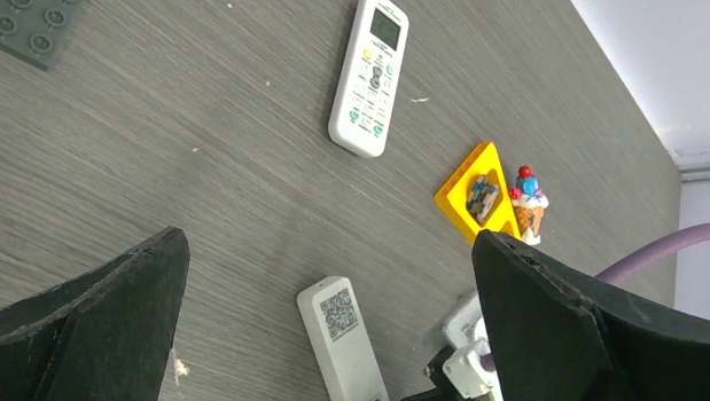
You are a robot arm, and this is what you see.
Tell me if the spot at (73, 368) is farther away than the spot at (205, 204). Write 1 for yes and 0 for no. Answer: 0
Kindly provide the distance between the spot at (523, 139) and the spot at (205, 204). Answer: ~38.9 cm
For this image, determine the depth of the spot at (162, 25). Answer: ~29.1 cm
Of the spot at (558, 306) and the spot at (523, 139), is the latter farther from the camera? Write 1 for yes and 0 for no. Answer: 1
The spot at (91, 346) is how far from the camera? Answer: ~8.7 cm
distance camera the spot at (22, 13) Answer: ~23.5 cm
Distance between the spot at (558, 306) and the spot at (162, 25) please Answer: ~27.9 cm
